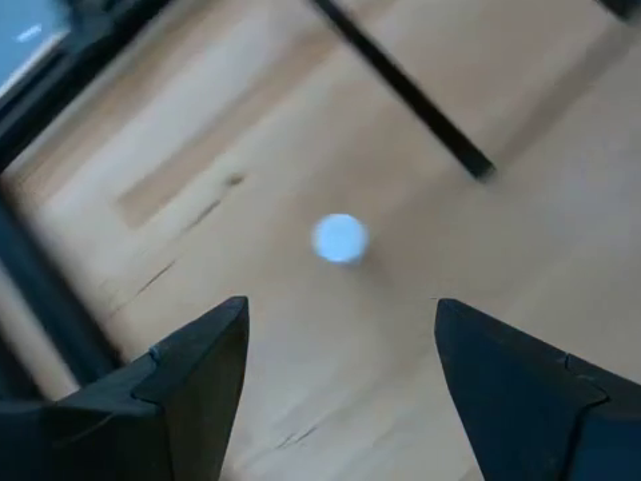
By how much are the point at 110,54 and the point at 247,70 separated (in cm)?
8.7

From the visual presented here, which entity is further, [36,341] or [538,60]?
[36,341]

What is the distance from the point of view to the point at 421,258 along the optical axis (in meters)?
0.223

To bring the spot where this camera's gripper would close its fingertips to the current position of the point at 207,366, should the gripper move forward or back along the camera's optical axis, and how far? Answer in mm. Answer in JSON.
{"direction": "back", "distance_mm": 36}

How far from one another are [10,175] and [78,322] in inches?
4.23

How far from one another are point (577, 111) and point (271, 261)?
172mm

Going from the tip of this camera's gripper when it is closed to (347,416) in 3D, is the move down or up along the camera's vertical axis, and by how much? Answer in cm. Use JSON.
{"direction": "down", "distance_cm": 7.1}

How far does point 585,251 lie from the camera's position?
0.210 meters

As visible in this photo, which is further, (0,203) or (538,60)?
(0,203)

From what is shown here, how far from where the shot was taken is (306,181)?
0.236 m

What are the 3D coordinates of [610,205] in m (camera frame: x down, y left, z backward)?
(-0.017, -0.140, -0.210)

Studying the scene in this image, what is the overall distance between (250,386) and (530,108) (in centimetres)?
20.5

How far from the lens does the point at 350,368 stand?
224 mm

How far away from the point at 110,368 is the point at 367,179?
0.176 m

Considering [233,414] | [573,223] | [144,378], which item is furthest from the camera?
[573,223]

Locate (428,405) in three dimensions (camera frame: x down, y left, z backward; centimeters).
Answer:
(8.3, -5.4, -21.6)

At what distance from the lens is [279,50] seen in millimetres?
244

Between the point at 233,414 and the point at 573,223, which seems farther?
the point at 573,223

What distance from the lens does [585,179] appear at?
21.2cm

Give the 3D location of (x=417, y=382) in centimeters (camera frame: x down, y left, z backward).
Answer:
(7.2, -4.9, -21.8)

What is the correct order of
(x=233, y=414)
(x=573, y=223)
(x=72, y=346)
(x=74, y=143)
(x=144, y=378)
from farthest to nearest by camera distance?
(x=74, y=143)
(x=72, y=346)
(x=573, y=223)
(x=233, y=414)
(x=144, y=378)

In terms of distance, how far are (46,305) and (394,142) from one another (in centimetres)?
21.8

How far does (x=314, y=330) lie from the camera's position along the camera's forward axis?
0.229m

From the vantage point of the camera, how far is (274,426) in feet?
0.747

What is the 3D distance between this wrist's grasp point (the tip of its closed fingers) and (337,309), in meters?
0.119

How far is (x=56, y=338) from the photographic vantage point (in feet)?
0.799

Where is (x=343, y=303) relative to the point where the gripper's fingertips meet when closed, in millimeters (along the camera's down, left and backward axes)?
(13, -4, -118)
